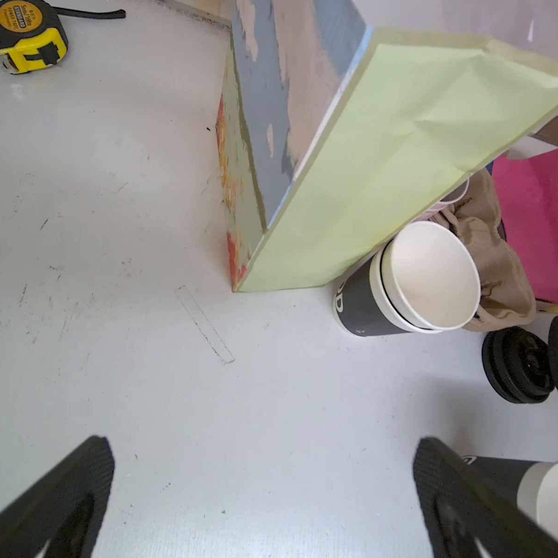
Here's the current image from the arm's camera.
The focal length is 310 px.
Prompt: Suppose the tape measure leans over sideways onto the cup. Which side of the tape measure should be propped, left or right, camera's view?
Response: right

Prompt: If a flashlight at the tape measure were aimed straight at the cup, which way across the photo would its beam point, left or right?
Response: right

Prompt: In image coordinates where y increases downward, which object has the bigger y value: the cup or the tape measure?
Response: the cup

